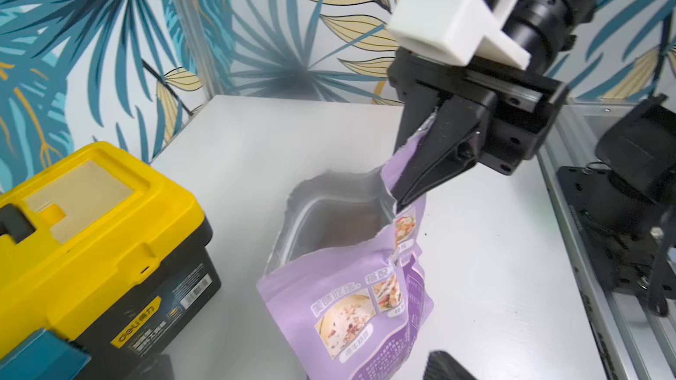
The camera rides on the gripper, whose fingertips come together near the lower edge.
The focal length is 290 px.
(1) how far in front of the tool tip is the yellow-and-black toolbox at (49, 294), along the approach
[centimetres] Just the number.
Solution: 10.2
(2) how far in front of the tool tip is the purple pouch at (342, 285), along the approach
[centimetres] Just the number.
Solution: 7.0
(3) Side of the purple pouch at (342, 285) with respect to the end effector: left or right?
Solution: right
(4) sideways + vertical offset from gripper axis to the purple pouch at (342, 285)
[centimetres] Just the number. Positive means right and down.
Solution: 2.7, 3.3
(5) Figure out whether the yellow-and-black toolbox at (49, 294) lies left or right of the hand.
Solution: left
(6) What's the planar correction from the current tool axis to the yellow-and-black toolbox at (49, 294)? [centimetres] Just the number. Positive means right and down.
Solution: -18.5, 7.1
